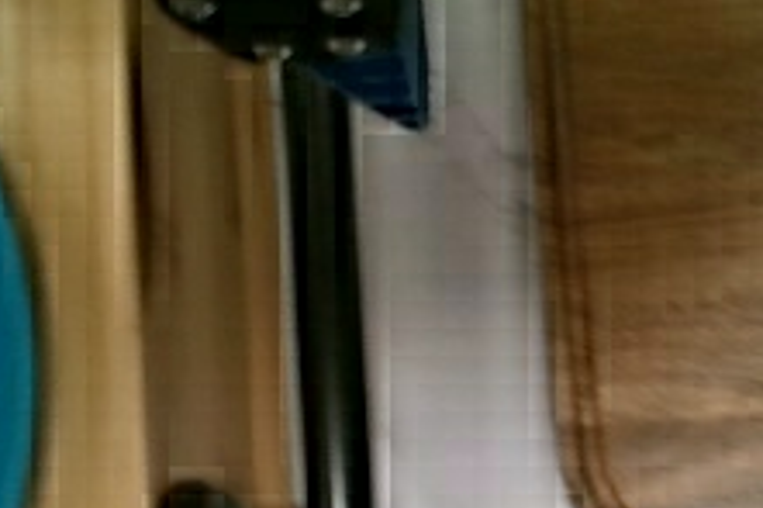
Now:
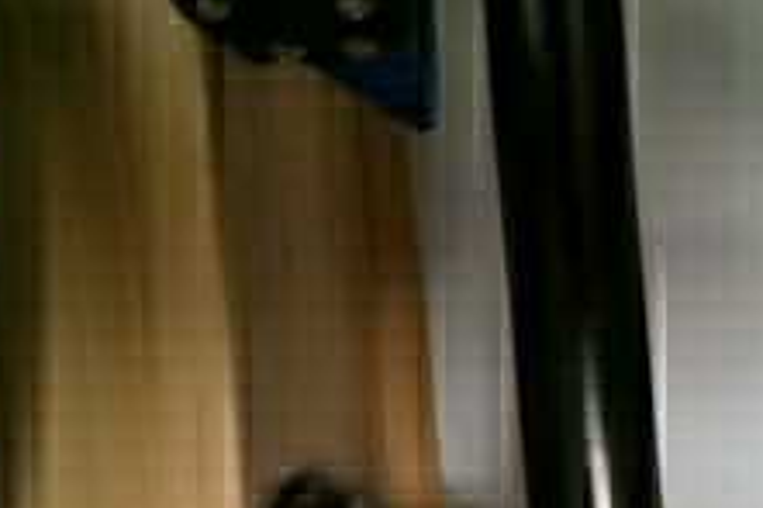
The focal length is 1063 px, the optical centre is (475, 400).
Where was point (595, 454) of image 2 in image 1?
[333, 476]
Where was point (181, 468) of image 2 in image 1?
[117, 468]
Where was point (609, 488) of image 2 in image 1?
[342, 490]
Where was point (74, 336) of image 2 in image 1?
[73, 407]
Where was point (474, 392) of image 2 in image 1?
hidden
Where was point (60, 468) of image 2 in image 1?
[63, 466]
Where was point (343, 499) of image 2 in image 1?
[206, 495]
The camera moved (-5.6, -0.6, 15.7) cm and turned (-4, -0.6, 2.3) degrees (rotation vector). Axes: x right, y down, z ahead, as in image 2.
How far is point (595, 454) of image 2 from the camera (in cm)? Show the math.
Match in image 1: (333, 476)
Lens distortion: small
Corrected for the turn = (333, 476) rotated by (4, 0.6, -2.3) degrees = (346, 407)
Disparity in x = 346 − 595 = -249 px
Pixels from centre = 346 − 475 = -129 px
Depth = (focal length × move right − pixels from centre × move ahead) ÷ disparity = (1063 × (-5.6) − (-129) × 15.7) ÷ (-249) = (-5952.8 − (-2025.3)) ÷ (-249) = -3927.5 ÷ (-249) = 15.8 cm
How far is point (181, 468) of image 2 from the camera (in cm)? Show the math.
Match in image 1: (117, 468)
Lens distortion: small
Corrected for the turn = (117, 468) rotated by (4, 0.6, -2.3) degrees = (132, 408)
Disparity in y = 408 − 468 = -60 px
Pixels from centre = 408 − 400 = 8 px
Depth = (focal length × move down − pixels from centre × move ahead) ÷ disparity = (1063 × (-0.6) − 8 × 15.7) ÷ (-60) = (-637.8 − 125.6) ÷ (-60) = -763.4 ÷ (-60) = 12.7 cm
